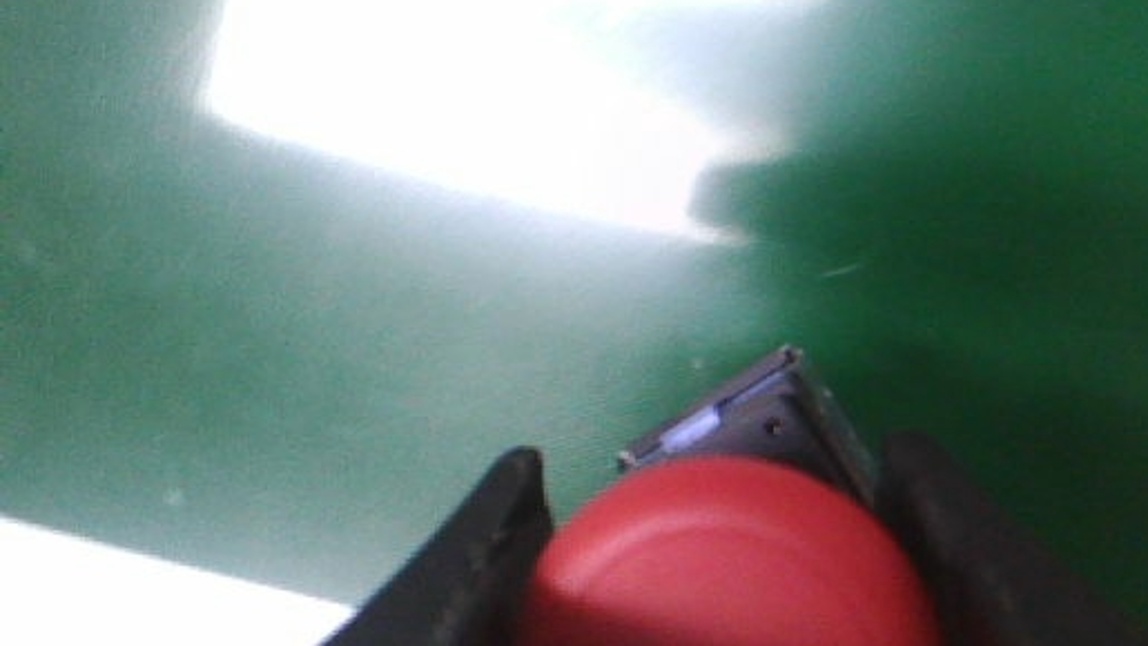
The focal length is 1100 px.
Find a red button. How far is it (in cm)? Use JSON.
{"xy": [730, 624], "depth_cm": 8.8}
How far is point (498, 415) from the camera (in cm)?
20.7
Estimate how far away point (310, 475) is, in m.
0.210
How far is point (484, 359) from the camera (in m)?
0.206
